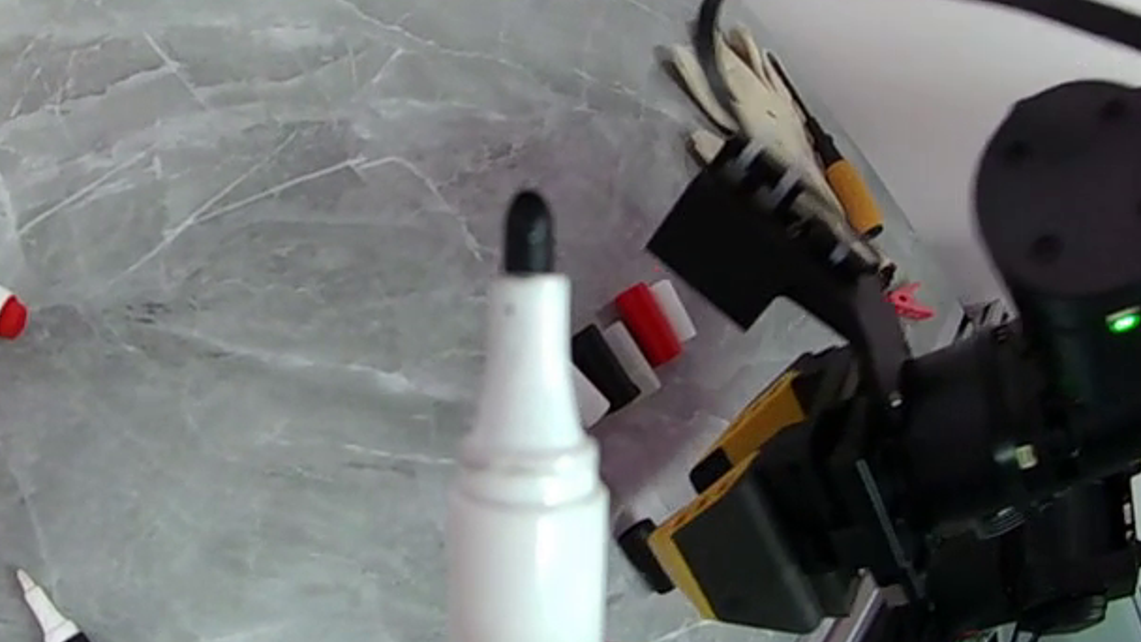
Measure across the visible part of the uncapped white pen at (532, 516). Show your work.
True size: about 1.4 cm
Endpoints: (449, 516), (608, 516)
Apparent size = 608 - 449 = 159 px
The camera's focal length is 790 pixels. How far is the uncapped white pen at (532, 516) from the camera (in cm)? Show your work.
Depth = focal length * true size / apparent size = 790 * 1.4 / 159 = 7.0 cm
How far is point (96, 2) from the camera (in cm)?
29.7
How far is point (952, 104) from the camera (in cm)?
56.4
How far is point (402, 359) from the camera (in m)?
0.307
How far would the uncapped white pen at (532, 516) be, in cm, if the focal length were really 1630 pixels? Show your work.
Depth = focal length * true size / apparent size = 1630 * 1.4 / 159 = 14.4 cm
